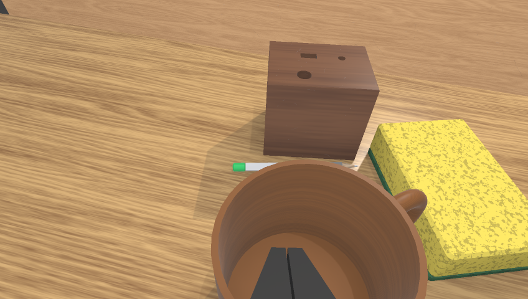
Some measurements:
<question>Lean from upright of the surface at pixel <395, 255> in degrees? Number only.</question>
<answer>0</answer>
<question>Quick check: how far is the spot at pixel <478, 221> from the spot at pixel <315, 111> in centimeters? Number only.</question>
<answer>12.4</answer>
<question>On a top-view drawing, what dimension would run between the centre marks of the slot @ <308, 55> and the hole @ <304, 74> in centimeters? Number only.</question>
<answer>2.6</answer>
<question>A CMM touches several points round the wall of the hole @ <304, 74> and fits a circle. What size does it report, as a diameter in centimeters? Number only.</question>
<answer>1.1</answer>
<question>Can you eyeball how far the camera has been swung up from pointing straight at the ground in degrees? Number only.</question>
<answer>43</answer>
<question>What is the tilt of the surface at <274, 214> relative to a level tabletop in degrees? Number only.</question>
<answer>90</answer>
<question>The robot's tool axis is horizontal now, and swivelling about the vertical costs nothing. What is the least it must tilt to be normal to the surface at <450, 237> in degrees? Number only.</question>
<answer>90</answer>
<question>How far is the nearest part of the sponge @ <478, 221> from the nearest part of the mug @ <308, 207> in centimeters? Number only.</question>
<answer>0.8</answer>
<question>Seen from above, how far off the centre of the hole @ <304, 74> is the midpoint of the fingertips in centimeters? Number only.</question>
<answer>13.9</answer>
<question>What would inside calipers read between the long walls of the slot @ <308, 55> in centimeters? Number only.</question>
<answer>0.6</answer>
